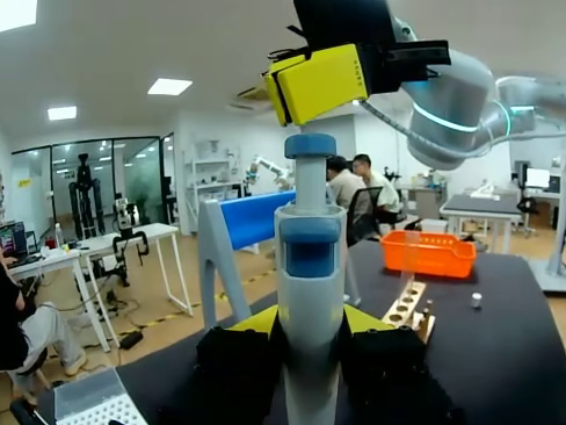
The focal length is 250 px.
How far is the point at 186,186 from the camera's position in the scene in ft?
15.85

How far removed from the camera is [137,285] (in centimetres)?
241.9

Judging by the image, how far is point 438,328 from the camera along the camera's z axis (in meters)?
0.37

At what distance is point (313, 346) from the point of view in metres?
0.10

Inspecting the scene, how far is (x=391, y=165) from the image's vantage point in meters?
5.18

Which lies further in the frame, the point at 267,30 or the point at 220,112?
the point at 220,112

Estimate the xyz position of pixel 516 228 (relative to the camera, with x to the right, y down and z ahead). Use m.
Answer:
(4.325, 0.287, 3.042)

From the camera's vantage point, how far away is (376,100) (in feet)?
14.61

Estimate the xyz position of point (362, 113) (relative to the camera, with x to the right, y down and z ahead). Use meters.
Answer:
(1.880, -2.421, 5.412)

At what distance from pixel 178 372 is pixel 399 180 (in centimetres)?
535.8

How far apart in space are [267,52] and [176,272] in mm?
2953

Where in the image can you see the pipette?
(309, 261)

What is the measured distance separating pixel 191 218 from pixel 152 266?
6.277 feet

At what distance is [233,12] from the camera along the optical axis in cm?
169.0

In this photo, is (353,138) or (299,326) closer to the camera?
(299,326)

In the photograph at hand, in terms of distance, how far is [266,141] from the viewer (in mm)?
5995

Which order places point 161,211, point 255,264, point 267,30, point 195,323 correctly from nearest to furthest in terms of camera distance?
1. point 195,323
2. point 267,30
3. point 255,264
4. point 161,211

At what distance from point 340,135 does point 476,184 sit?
3.50 meters
